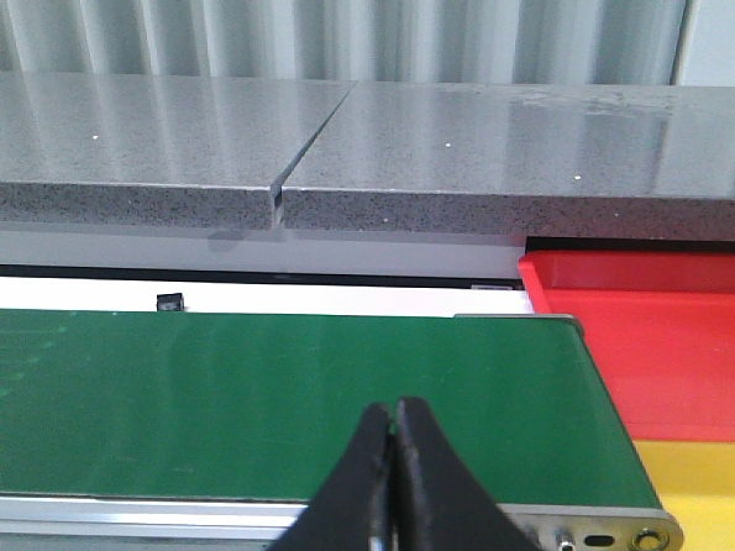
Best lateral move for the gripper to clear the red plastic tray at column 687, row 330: left.
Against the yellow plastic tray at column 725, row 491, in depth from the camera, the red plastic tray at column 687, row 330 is farther.
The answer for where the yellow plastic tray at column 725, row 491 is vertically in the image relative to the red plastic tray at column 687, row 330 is down.
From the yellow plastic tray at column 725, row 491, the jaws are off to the left as seen in the photo.
